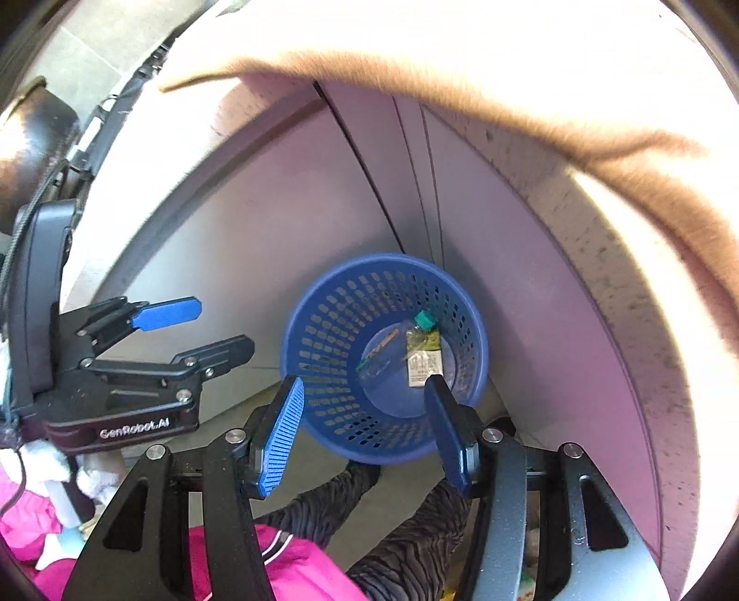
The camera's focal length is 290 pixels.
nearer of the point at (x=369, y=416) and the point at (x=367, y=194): The point at (x=367, y=194).
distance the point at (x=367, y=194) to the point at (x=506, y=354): 28 cm.
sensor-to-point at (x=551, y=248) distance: 12 cm.
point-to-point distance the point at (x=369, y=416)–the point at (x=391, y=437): 10 cm.
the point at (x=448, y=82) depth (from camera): 6 cm.
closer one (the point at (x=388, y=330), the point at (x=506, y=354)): The point at (x=506, y=354).
